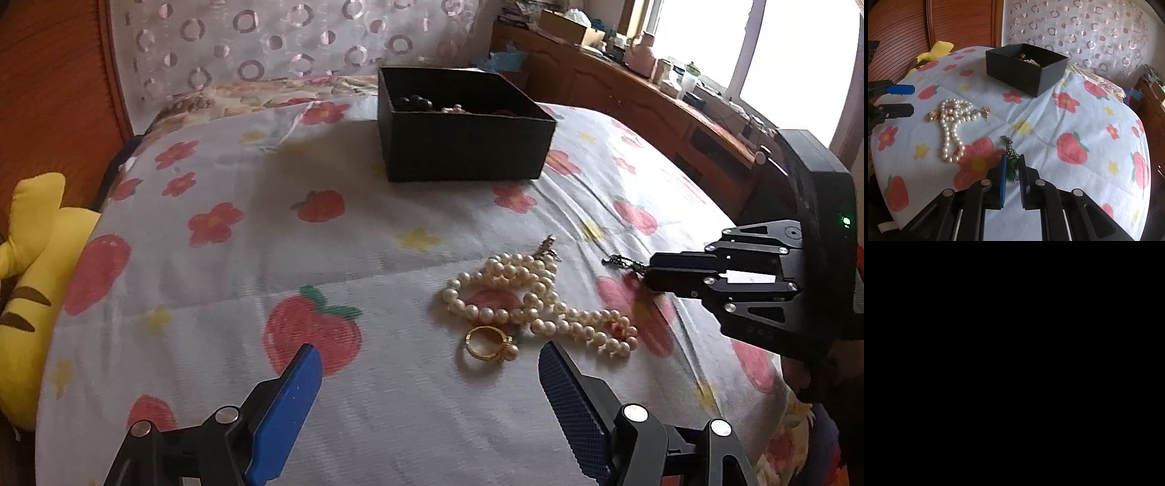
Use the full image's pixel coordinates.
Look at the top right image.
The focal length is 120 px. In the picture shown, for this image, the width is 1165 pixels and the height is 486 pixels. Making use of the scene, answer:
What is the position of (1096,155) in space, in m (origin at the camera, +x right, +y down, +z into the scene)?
(0.114, 0.047, 0.141)

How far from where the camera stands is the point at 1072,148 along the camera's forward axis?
0.147 meters

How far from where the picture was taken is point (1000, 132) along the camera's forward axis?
15.3cm

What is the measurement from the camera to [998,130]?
15.5 centimetres

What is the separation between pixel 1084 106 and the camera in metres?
0.211

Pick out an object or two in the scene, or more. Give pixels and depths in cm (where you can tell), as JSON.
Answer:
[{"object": "bedspread", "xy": [1053, 117], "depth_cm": 18.0}, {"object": "black box", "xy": [1026, 68], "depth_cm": 17.9}, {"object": "pearl necklace", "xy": [953, 123]}]

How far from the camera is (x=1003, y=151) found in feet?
0.446

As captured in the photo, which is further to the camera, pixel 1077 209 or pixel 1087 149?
pixel 1087 149

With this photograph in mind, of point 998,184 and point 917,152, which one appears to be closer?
point 998,184

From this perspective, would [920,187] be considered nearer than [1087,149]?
Yes

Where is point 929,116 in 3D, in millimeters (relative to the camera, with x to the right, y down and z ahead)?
(-135, -8, 158)

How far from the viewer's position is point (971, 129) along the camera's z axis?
15.2 centimetres

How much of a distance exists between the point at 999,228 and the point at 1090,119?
0.680 ft

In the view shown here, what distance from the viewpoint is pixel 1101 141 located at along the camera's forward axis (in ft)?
0.520

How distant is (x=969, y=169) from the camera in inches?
4.61

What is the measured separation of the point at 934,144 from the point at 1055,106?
19.2 centimetres

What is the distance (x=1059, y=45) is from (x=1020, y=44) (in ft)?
5.963

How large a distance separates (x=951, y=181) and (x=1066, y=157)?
0.441 feet
